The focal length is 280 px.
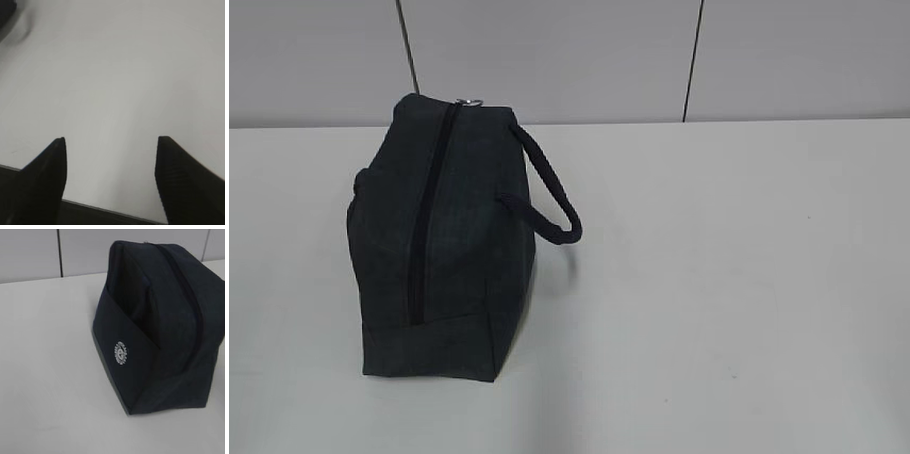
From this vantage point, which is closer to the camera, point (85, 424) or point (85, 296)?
point (85, 424)

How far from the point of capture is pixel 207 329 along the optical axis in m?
0.326

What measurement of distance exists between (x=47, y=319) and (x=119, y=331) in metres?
0.219

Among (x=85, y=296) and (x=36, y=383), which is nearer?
(x=36, y=383)

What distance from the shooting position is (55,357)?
1.575ft

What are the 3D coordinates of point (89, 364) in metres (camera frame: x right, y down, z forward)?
(-0.039, 0.039, 0.473)

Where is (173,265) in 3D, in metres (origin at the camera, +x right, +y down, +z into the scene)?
(0.076, -0.094, 0.357)

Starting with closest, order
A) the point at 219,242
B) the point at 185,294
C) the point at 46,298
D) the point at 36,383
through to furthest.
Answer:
the point at 185,294 < the point at 36,383 < the point at 46,298 < the point at 219,242

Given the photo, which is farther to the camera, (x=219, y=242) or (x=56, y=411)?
(x=219, y=242)

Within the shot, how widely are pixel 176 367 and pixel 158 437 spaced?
0.104 m

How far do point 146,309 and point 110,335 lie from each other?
0.095m

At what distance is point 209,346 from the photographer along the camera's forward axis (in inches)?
13.62

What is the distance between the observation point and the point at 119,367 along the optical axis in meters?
0.398

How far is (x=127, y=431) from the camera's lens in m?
0.386

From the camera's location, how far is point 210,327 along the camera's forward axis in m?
0.327

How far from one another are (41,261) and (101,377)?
35.4cm

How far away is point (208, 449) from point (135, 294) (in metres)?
0.217

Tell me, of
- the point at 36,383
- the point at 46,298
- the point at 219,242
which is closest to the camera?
the point at 36,383

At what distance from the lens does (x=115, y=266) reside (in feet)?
1.338

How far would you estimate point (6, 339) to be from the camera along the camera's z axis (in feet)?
1.661

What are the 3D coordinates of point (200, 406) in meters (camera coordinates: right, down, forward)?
(0.125, 0.092, 0.421)

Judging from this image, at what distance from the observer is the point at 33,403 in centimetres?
40.6

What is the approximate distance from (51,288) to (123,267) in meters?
0.300
